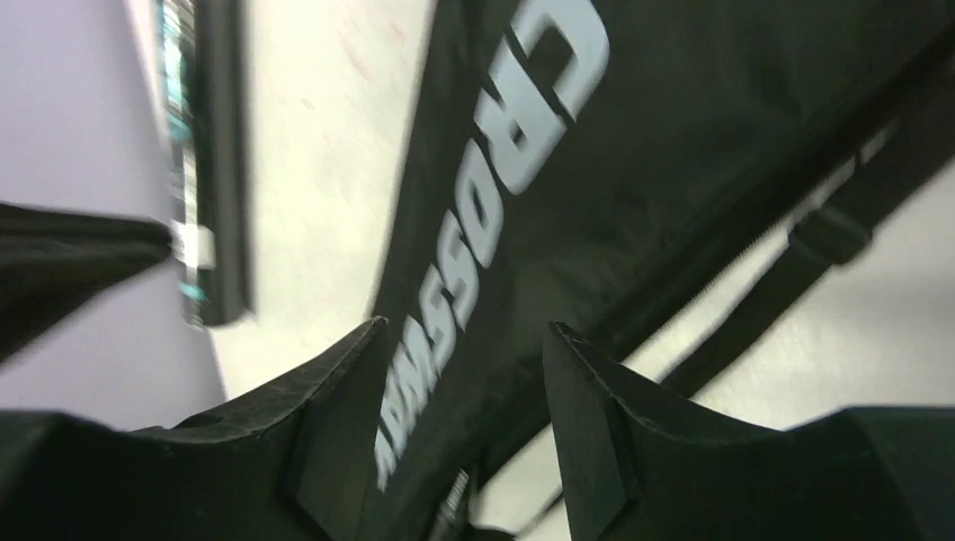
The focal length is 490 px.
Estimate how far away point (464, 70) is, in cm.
25.5
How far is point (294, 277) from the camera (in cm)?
47.1
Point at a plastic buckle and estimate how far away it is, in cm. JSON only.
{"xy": [830, 237], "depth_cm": 17.5}
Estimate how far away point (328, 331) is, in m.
0.44
